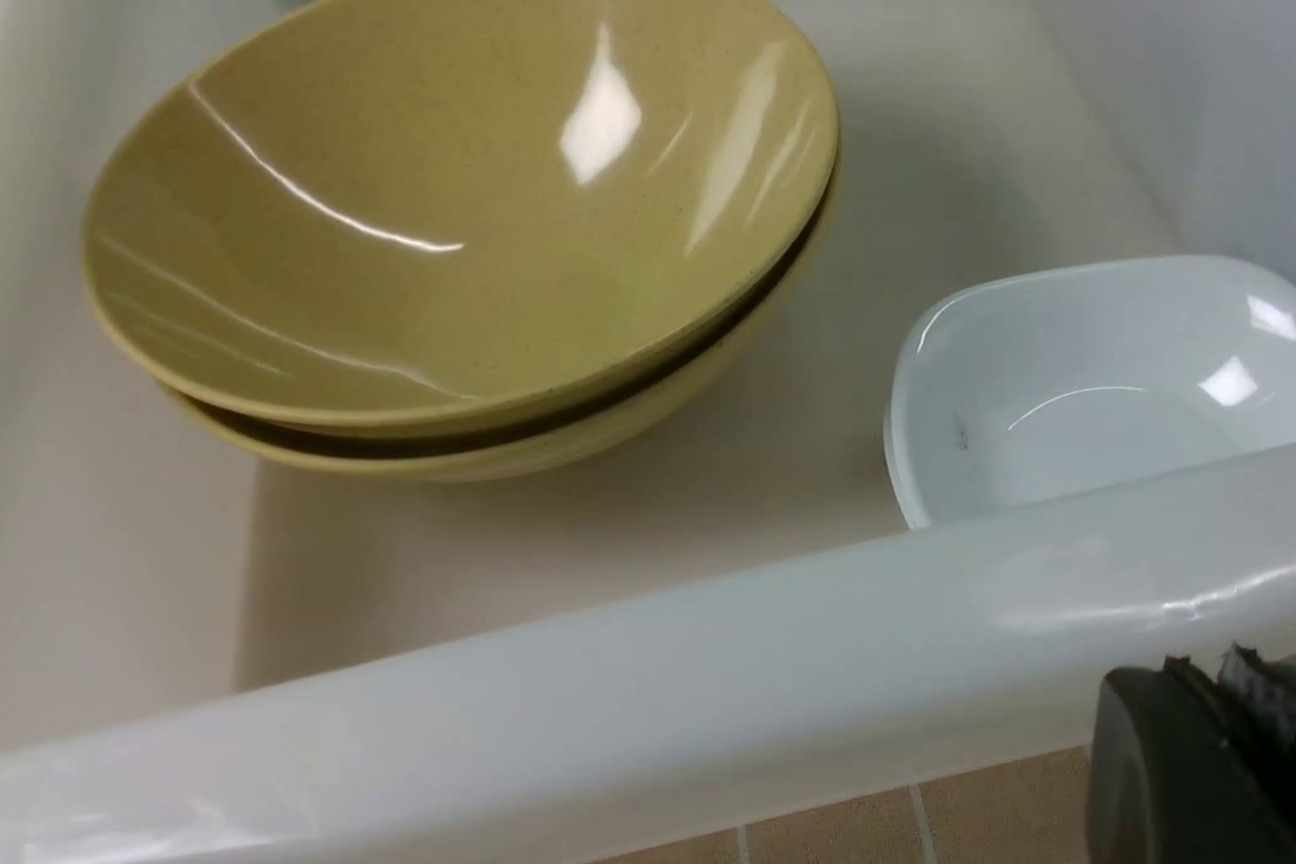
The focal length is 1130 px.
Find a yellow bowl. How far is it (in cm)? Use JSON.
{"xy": [452, 205], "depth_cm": 42.2}
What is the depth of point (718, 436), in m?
0.39
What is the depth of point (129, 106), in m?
0.39
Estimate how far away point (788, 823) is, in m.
0.31
